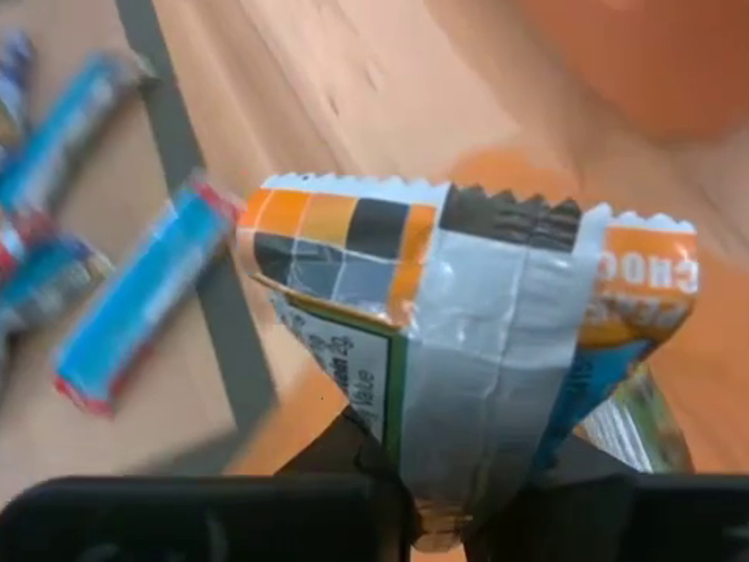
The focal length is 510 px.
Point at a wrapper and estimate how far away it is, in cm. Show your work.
Location: (152, 281)
Opposite edges: (72, 399), (215, 189)
Apparent span = √((215 − 72)² + (399 − 189)²) = 254 px
Physical span ≈ 13.2 cm
Depth = focal length × physical span / apparent span = 510 × 13.2 / 254 = 26.5 cm
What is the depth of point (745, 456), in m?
0.210
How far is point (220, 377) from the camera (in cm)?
26.0
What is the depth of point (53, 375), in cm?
27.6
